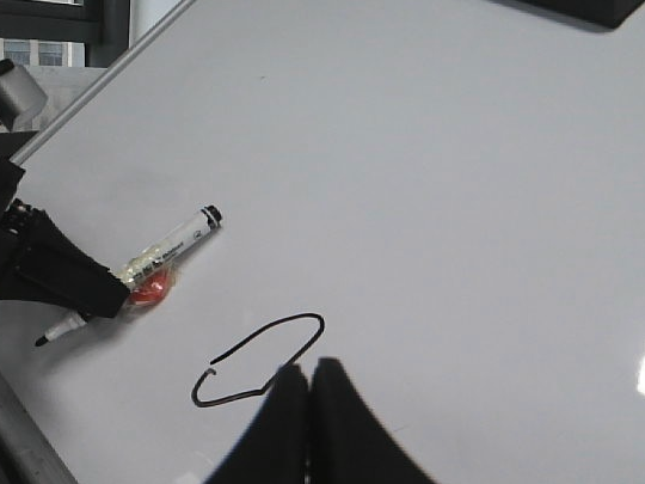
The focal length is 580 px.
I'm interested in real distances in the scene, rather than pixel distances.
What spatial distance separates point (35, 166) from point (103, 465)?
1.048 ft

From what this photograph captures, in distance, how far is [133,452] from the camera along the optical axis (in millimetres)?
321

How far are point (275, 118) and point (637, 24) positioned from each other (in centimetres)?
24.9

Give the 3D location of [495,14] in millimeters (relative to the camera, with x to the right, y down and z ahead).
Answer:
(124, -164, 429)

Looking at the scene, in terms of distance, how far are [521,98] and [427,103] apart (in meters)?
0.061

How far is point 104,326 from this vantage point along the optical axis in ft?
1.261

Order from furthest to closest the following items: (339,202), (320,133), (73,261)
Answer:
(320,133) > (339,202) > (73,261)

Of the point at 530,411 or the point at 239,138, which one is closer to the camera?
the point at 530,411

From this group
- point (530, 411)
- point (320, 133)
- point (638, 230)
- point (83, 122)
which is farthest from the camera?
point (83, 122)

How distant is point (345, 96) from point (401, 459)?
15.07 inches

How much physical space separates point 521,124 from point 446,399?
0.178m

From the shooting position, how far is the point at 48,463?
0.338 meters

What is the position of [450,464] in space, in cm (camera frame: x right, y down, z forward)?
(5.7, 9.9, 26.2)

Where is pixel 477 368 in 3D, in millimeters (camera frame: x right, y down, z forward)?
(74, 61, 283)

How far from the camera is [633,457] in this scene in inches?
9.44

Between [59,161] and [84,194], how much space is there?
0.220 ft

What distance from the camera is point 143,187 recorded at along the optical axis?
0.458m

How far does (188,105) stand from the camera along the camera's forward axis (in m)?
0.502

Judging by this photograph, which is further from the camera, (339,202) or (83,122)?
(83,122)

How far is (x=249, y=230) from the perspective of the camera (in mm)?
389

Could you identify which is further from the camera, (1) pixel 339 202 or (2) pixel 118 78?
(2) pixel 118 78

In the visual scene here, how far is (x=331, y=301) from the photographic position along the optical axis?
333 millimetres

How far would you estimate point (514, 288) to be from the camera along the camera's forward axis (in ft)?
0.983
